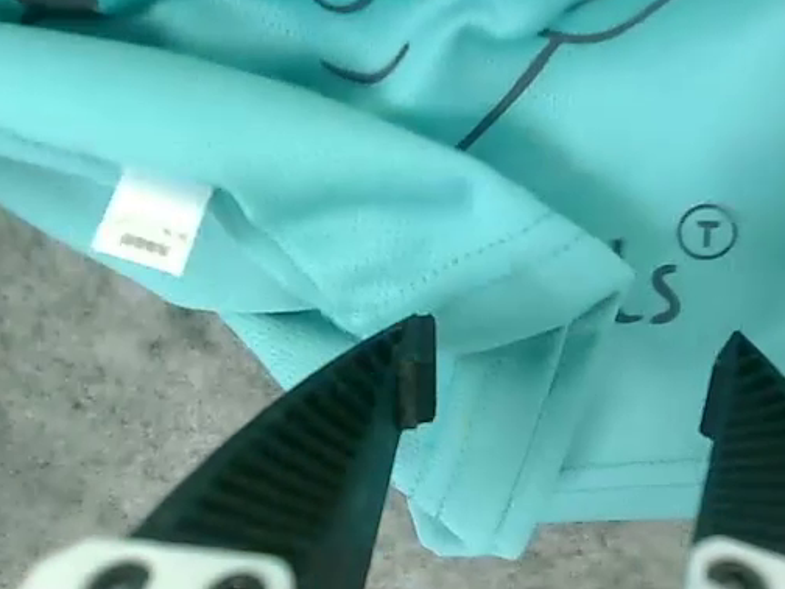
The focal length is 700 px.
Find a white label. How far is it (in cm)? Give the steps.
Location: (153, 215)
Opposite edges: (110, 205), (196, 233)
Span in pixels = √((196 − 110)² + (233 − 205)²) = 90 px
True span ≈ 1.4 cm
Depth = focal length × true span ÷ span in pixels = 700 × 1.4 ÷ 90 = 10.9 cm
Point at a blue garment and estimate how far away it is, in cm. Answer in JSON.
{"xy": [600, 109], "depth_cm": 13.7}
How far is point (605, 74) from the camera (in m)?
0.13
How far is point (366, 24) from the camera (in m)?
0.13
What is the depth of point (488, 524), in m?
0.16
